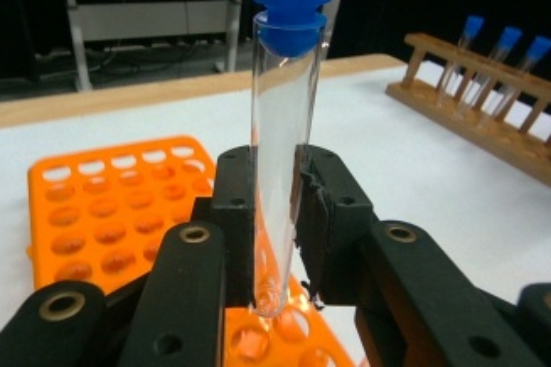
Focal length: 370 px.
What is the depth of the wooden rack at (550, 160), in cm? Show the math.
Real size ≈ 9.0 cm
Edge pixels: (482, 146), (511, 69)
Size in pixels = √((511 - 482)² + (146 - 69)²) = 82 px
Distance from the camera = focal length × real size / size in pixels = 370 × 9.0 / 82 = 40.6 cm
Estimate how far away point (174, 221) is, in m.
0.224
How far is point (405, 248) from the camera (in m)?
0.067
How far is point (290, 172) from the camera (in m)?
0.081
